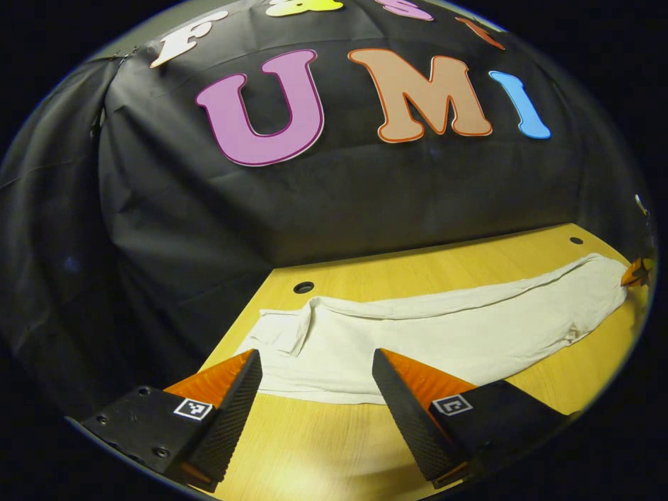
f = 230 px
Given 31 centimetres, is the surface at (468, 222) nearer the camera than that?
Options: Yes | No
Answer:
No
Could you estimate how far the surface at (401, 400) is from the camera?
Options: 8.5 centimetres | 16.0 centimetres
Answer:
8.5 centimetres
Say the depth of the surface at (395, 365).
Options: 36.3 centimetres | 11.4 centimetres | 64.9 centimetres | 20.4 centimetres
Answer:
11.4 centimetres
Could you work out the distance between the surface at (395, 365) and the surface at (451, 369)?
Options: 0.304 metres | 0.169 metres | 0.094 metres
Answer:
0.169 metres
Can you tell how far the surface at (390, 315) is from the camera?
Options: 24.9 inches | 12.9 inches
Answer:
12.9 inches
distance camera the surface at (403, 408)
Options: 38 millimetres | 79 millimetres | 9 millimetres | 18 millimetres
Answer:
79 millimetres
